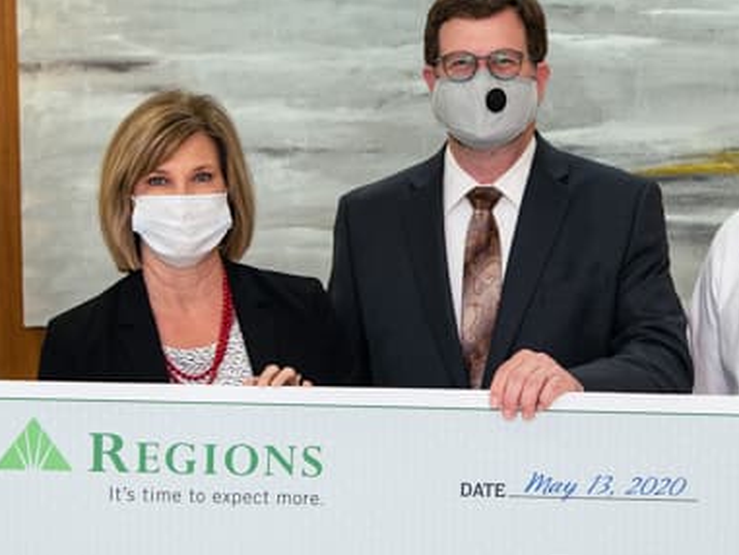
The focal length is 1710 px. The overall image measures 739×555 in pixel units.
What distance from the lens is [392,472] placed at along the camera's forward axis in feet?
7.40

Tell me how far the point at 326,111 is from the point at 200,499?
85.4 inches

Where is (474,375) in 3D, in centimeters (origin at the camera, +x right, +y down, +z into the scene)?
(15, 14, 248)

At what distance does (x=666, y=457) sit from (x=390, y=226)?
57 centimetres

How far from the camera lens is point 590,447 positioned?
2244 millimetres

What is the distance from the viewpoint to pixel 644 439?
2.24 meters

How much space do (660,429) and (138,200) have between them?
0.78 m

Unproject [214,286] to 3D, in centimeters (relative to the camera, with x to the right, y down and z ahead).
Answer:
(-22, 1, 246)

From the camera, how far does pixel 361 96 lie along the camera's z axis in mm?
4305

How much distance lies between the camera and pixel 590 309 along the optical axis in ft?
8.12

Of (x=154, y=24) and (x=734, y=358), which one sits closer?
(x=734, y=358)

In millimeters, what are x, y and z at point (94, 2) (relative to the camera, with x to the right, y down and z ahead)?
(-684, -680, 4277)

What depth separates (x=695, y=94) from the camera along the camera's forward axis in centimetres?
430

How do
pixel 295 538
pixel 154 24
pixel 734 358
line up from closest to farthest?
1. pixel 295 538
2. pixel 734 358
3. pixel 154 24

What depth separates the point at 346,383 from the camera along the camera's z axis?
2482 millimetres

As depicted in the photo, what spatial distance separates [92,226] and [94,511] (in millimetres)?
2138

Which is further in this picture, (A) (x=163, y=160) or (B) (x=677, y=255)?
(B) (x=677, y=255)

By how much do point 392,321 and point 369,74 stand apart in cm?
189

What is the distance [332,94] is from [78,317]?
1983 mm

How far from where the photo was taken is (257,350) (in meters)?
2.42

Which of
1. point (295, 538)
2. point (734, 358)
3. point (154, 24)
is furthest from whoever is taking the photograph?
point (154, 24)

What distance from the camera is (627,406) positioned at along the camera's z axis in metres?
2.24

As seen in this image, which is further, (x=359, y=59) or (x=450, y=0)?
(x=359, y=59)
